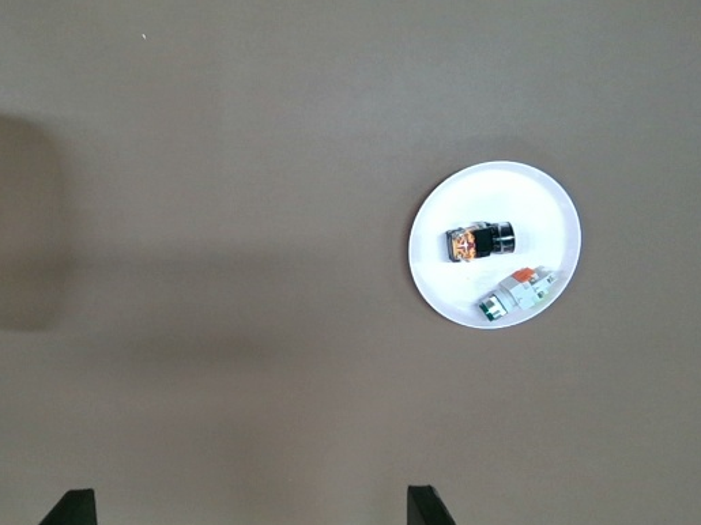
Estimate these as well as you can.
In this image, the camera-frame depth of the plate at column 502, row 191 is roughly 0.568 m.
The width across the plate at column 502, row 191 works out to 0.184 m.
